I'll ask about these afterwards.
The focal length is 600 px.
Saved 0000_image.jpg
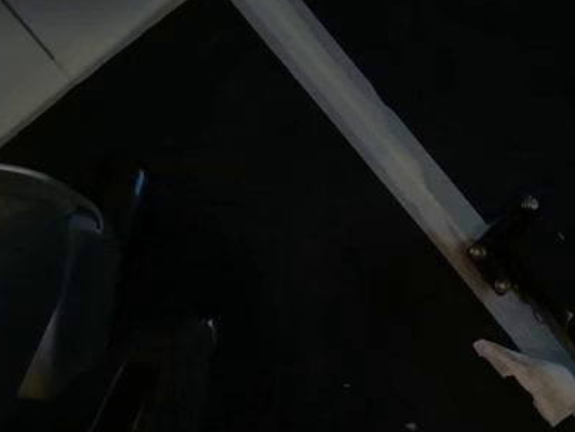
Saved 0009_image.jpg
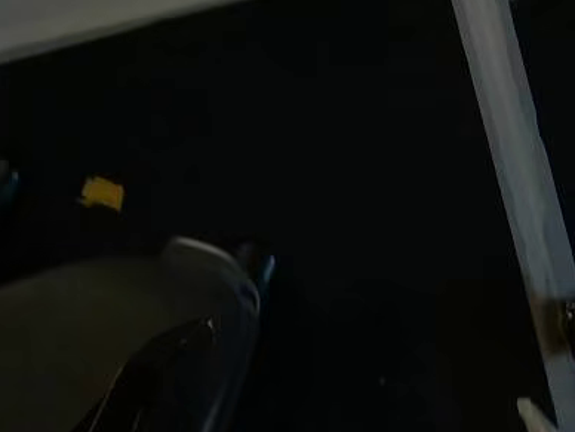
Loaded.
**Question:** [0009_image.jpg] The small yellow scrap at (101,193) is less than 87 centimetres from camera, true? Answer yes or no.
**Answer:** Yes.

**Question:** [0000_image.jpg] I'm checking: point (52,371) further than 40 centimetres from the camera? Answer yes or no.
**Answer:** No.

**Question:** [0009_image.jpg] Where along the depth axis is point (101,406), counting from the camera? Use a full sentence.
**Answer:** The distance from the camera to point (101,406) comes out to 8.0 centimetres.

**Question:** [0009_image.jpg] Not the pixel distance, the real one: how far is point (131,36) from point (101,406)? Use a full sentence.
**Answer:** Taking depth into account, point (131,36) and point (101,406) are 30.6 centimetres apart.

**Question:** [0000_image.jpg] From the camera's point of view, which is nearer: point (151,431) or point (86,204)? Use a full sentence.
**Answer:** Of point (151,431) and point (86,204), the lower depth value goes to point (151,431).

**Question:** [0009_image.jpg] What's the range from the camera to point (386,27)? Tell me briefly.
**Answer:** The depth of point (386,27) is 32.8 centimetres.

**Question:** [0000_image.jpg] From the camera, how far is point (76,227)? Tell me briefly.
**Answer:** By my estimate, point (76,227) is 25.2 centimetres from the camera.

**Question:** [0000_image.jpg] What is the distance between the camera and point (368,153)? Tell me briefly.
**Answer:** In camera coordinates, point (368,153) has a depth of 52.6 centimetres.

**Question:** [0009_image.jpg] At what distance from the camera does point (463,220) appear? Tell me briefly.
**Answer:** The distance between the lens and point (463,220) is 31.2 centimetres.

